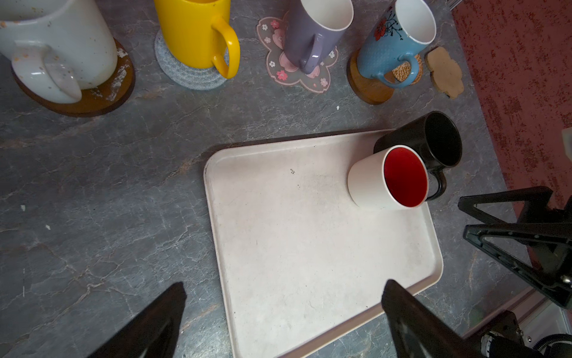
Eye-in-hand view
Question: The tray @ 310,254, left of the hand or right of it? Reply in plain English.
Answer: Relative to the gripper, the tray @ 310,254 is on the right.

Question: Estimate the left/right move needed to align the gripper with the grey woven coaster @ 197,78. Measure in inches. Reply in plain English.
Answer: In the left-right direction, the grey woven coaster @ 197,78 is displaced from the claw by 4.8 in to the left.

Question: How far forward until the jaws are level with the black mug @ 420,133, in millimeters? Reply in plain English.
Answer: Measured along the approach axis, the fingertips are short of the black mug @ 420,133 by 223 mm.

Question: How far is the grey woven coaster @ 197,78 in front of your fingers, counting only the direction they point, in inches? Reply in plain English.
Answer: Along the gripper's pointing direction, the grey woven coaster @ 197,78 lies ahead of the fingertips by 9.9 in.

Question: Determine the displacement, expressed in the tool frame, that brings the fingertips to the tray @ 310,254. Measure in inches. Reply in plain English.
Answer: Measured from the fingertips in gripper coordinates, the tray @ 310,254 lies 1.6 in to the right, 5.6 in down and 6.1 in forward.

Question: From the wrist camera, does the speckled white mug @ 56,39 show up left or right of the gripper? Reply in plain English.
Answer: For alignment with the speckled white mug @ 56,39, the direction of travel is left.

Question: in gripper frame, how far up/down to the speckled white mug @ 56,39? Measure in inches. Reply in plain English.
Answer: The gripper's vertical error to the speckled white mug @ 56,39, expressed in its own frame, is 4.3 in up.

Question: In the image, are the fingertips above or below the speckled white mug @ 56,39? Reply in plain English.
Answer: In the image, the fingertips are below the speckled white mug @ 56,39.

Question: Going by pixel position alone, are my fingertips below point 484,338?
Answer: No.

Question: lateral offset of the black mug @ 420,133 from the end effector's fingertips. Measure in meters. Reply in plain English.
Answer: Seen from the wrist camera, the black mug @ 420,133 is offset from the fingertips by 0.197 m to the right.

